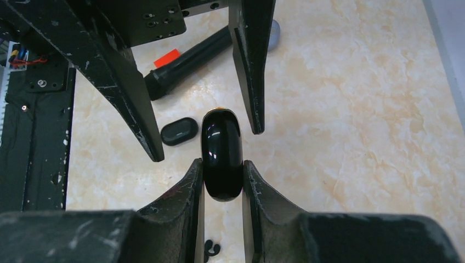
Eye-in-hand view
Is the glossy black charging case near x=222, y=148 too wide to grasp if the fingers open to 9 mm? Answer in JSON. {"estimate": true}
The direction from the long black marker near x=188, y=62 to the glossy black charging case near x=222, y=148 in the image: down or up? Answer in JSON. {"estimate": "down"}
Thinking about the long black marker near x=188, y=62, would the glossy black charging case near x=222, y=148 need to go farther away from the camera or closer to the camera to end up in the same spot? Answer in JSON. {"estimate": "farther"}
